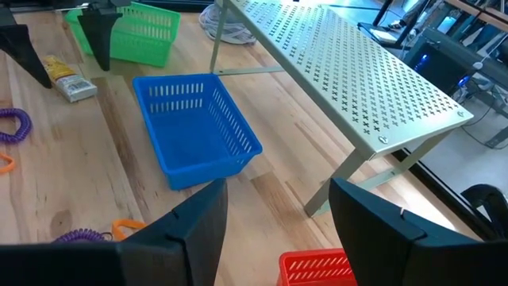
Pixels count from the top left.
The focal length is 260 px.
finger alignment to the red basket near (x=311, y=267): Right: 38 millimeters, then down: 140 millimeters.
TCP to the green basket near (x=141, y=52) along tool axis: 351 millimeters.
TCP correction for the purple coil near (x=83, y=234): Left: 170 millimeters, then down: 103 millimeters.
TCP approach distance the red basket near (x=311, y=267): 90 millimeters.
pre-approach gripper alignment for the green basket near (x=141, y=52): Left: 206 millimeters, then up: 47 millimeters.
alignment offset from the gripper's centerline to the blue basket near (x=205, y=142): Left: 86 millimeters, then down: 69 millimeters.
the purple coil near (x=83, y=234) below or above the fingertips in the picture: Below.
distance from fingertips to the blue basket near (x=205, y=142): 260 millimeters.
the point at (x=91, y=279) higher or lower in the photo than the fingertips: Lower.
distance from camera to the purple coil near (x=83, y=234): 230 millimeters.
